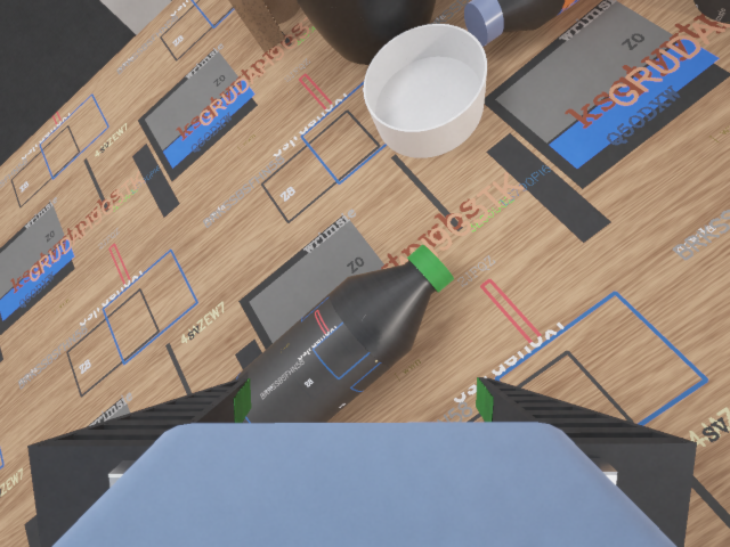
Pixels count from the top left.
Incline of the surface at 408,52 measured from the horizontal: 89°
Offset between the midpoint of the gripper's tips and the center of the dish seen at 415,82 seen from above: 21.0 cm
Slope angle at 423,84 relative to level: 0°
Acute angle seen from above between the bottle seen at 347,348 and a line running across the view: 39°
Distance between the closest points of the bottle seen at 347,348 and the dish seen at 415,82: 8.0 cm
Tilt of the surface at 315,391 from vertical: 57°
